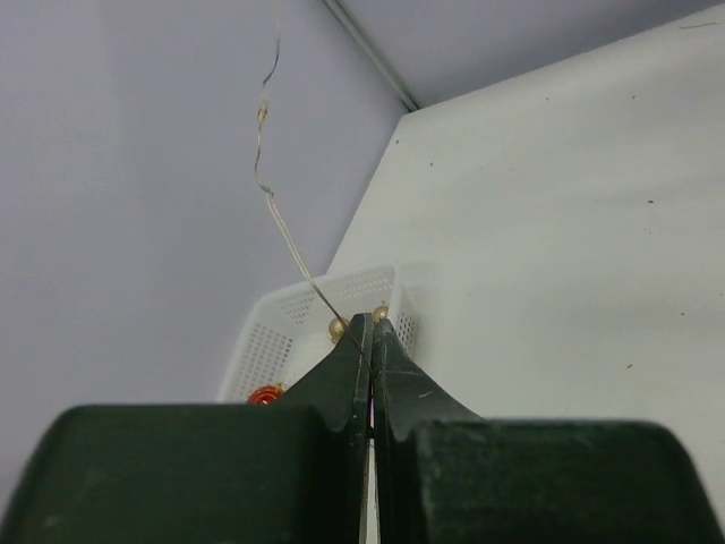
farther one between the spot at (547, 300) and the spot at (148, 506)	the spot at (547, 300)
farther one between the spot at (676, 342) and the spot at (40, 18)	the spot at (40, 18)
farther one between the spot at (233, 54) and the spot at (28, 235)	the spot at (233, 54)
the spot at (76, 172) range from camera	25 inches
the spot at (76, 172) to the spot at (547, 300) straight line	27 inches
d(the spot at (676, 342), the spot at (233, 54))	32 inches
